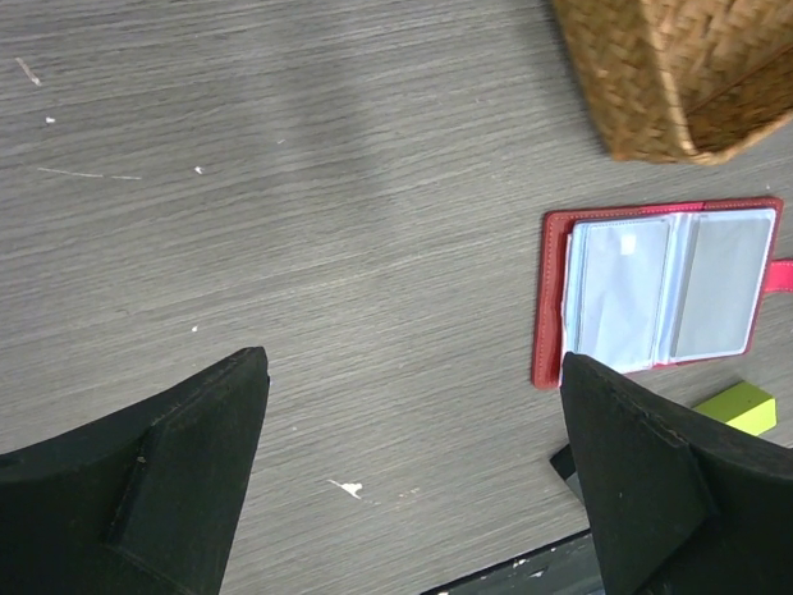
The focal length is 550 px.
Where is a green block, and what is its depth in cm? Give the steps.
Location: (743, 406)
Edges: (717, 395), (776, 419)
Apparent size = sqrt((776 - 717)^2 + (419 - 395)^2) = 64 px
Real size ≈ 4.0 cm
Depth = focal length * real size / apparent size = 550 * 4.0 / 64 = 34.4 cm
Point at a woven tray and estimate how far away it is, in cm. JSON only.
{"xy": [706, 56], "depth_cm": 28.6}
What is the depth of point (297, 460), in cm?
29.7
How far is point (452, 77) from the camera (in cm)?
25.3
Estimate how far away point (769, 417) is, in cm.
36.3
